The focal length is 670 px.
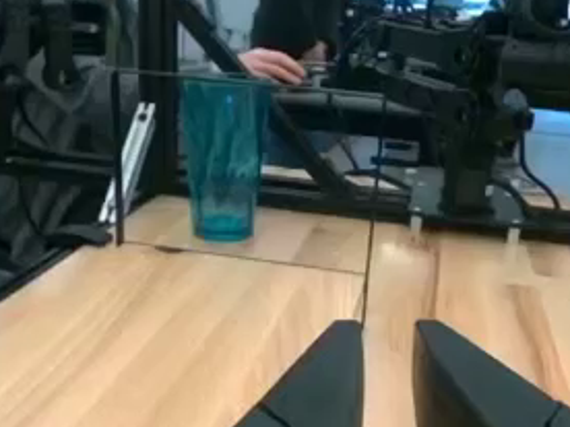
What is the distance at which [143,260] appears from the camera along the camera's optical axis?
614 mm

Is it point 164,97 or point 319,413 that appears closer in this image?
point 319,413

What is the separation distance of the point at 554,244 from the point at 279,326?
36.5cm

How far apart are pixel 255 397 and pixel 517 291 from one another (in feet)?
0.94

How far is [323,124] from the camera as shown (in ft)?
3.83

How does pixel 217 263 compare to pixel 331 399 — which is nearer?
pixel 331 399

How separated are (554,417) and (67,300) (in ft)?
1.65

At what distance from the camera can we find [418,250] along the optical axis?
2.195 feet

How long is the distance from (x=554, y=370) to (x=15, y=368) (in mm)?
366

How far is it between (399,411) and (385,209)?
37.8cm

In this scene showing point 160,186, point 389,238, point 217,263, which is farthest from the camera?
point 160,186

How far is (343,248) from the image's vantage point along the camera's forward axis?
2.190ft

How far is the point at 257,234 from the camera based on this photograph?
695 millimetres

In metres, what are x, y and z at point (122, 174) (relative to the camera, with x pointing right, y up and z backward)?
(-0.158, 0.038, -0.672)

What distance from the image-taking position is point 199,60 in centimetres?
76.8

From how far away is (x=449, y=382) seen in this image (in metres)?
0.08

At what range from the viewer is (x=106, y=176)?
2.685 feet

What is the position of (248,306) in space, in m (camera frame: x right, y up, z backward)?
(-0.028, -0.074, -0.536)

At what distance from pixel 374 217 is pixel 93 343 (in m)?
0.38

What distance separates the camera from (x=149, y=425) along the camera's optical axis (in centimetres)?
38.3

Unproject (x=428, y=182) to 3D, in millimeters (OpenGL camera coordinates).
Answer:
(180, 38, -825)

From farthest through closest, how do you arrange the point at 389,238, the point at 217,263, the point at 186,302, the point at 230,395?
the point at 389,238 → the point at 217,263 → the point at 186,302 → the point at 230,395
